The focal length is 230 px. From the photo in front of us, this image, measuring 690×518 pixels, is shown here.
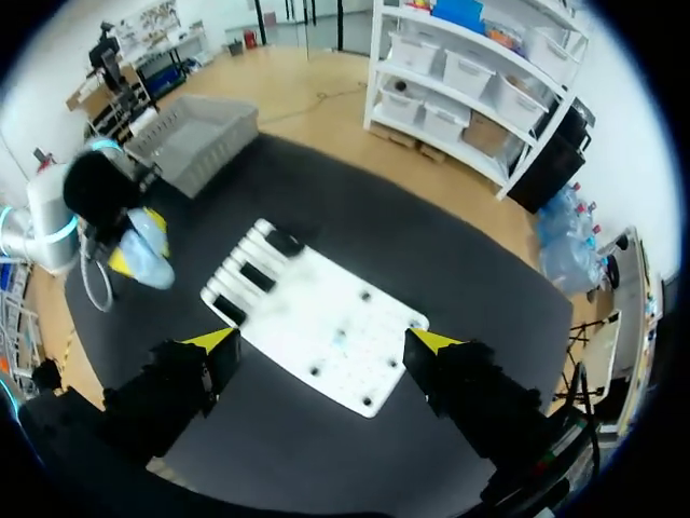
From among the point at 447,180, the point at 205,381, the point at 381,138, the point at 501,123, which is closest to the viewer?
the point at 205,381

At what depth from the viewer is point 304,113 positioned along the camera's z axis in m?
1.64

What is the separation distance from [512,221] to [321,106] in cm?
177.7

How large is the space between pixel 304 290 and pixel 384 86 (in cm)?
146.3

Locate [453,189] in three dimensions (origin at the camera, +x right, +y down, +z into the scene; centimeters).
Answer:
(80.9, -41.4, 132.0)

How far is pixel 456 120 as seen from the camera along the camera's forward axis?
1.08 metres

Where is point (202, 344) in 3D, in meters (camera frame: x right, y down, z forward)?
(-0.052, 0.037, 0.075)

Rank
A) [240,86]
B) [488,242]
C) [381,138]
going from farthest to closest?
1. [240,86]
2. [381,138]
3. [488,242]

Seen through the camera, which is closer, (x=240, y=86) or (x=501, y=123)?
(x=501, y=123)

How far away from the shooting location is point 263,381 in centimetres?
26.0

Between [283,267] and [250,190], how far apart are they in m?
0.17

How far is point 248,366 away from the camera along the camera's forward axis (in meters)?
0.27

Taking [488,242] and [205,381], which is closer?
[205,381]

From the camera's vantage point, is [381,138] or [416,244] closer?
[416,244]

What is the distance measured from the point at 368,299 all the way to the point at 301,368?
12.8cm

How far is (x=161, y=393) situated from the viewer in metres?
0.04

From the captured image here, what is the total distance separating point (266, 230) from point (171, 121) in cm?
51.3

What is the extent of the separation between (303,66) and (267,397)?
309.1 centimetres

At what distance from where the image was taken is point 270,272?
0.32m

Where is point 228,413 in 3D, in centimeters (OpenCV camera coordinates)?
(-14.6, 22.9, 23.7)

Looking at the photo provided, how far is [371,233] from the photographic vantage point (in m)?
0.35

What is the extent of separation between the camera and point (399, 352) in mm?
273

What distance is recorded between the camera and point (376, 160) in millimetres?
1416
